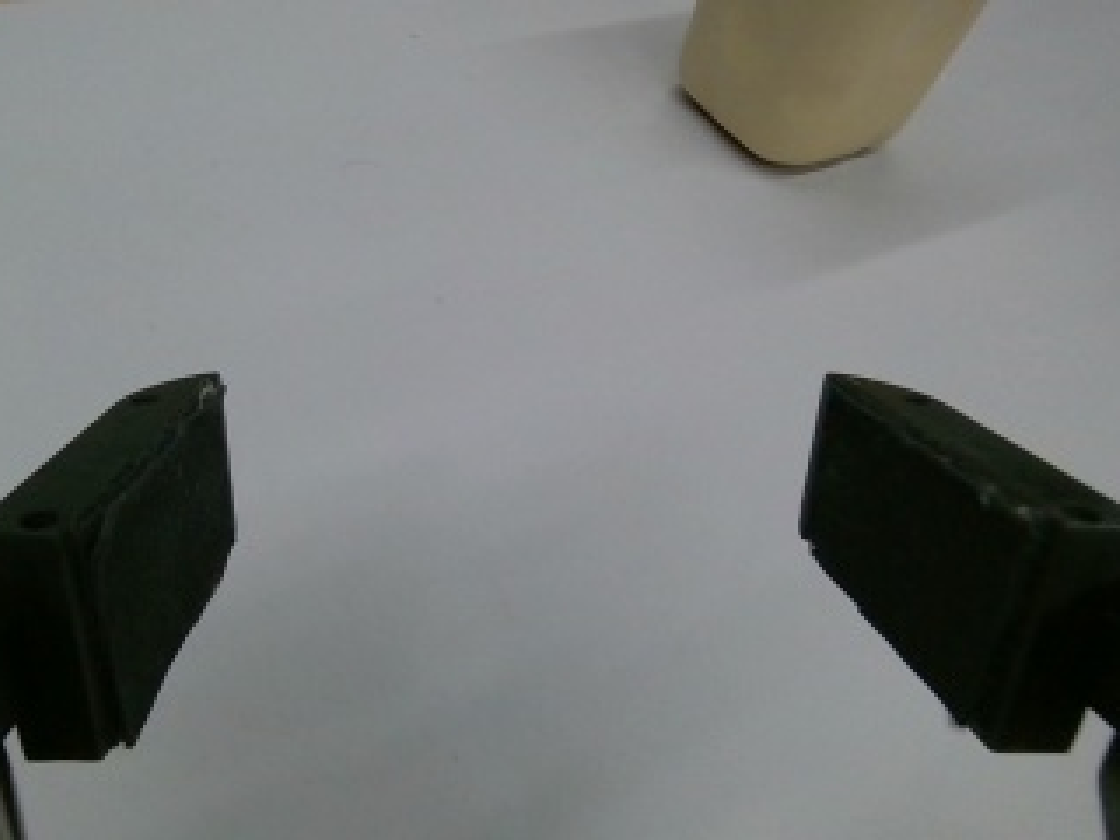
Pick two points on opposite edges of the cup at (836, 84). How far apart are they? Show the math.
Actual size ≈ 9.8 cm
Edge pixels: (684, 84), (932, 84)
Apparent size = 932 - 684 = 248 px
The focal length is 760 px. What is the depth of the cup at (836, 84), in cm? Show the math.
Depth = focal length * actual size / apparent size = 760 * 9.8 / 248 = 30.0 cm
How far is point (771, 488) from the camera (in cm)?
22.4
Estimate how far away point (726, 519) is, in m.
0.215
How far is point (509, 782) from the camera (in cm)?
16.7
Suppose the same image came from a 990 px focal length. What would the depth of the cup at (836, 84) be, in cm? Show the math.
Depth = focal length * actual size / apparent size = 990 * 9.8 / 248 = 39.1 cm
